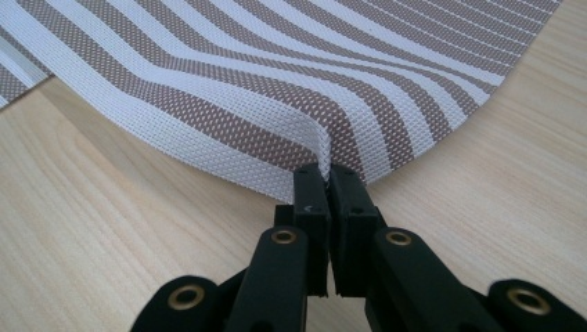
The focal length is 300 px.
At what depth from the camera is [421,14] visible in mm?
185

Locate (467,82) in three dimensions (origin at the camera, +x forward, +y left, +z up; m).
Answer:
(0.157, -0.091, 0.044)

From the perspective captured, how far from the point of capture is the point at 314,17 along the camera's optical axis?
18.2 centimetres

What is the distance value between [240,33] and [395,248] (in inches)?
6.11

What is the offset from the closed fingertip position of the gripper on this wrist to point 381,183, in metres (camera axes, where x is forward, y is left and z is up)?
(0.026, -0.032, -0.002)

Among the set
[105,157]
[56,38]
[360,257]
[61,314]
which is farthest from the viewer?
[56,38]

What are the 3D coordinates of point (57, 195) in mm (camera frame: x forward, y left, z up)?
(137, 108, -14)

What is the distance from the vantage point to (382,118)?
0.12m

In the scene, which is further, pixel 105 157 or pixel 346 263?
pixel 105 157

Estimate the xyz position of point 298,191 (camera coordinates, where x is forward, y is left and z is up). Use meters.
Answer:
(0.084, -0.001, -0.007)

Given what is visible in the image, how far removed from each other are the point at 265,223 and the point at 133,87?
0.09 m

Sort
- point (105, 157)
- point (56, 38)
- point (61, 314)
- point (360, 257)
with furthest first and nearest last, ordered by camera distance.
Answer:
point (56, 38) > point (105, 157) > point (61, 314) > point (360, 257)

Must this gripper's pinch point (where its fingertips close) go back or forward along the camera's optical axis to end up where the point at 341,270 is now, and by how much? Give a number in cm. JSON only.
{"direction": "back", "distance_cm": 3.8}

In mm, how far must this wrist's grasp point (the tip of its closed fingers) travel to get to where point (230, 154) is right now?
35

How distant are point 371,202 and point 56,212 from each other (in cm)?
13.9

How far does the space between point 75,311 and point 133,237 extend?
0.03 metres

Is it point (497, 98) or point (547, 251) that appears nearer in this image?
point (547, 251)

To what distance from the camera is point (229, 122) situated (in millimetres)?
114

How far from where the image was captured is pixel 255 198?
0.438 ft

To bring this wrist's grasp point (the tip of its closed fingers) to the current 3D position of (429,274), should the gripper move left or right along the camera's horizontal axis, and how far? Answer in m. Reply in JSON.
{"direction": "right", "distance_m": 0.017}

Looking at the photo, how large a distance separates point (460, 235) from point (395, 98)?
2.58 inches

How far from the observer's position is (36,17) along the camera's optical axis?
0.18 metres

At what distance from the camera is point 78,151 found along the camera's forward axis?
14.7cm

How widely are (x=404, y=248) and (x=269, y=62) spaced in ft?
0.39

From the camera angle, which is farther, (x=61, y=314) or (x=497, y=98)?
(x=497, y=98)

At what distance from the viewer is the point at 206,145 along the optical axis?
0.12m

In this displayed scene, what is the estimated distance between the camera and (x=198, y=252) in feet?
0.41
